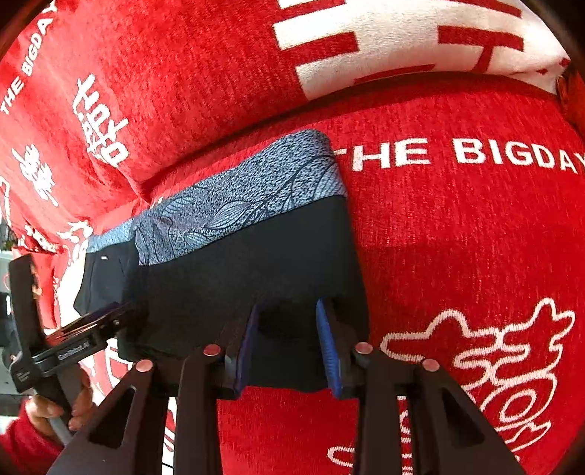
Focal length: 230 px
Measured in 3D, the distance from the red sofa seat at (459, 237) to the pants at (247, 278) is fifteen centimetres.
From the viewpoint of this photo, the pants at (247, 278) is sixteen centimetres away.
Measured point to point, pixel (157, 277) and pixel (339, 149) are twenty-one centimetres apart.
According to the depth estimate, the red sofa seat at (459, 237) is twelve centimetres from the camera.
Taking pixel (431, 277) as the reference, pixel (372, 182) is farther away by four centimetres.
